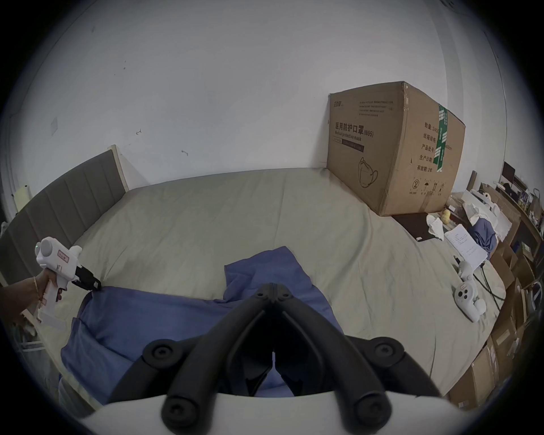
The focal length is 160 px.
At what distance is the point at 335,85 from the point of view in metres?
0.718

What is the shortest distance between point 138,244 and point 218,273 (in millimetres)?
335

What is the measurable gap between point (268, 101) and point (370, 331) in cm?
106.0

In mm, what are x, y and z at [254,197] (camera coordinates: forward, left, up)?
(650, 71, 84)

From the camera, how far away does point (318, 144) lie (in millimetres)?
940

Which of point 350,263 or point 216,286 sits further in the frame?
point 350,263

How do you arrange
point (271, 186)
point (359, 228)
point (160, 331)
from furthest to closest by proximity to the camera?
point (271, 186)
point (359, 228)
point (160, 331)

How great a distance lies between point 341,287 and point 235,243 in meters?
0.285

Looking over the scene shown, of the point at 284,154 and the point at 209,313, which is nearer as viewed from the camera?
the point at 209,313

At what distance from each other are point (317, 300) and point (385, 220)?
42.1 cm

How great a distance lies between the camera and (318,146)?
3.110 ft

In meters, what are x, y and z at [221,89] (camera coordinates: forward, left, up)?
(0.700, 0.288, 0.729)

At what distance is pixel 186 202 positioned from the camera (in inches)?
25.20

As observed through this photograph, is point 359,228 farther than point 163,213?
No

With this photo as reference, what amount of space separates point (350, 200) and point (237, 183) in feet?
1.769

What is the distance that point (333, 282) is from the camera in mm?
312

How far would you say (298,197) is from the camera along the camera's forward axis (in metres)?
0.639

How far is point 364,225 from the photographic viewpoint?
18.54 inches

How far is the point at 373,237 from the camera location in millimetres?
420

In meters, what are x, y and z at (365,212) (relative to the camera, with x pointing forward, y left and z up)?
(0.536, -0.347, 0.019)

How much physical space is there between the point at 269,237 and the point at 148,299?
349 mm

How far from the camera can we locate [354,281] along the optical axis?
307 millimetres

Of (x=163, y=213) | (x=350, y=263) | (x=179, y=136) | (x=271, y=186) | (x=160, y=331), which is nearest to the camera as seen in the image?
(x=160, y=331)
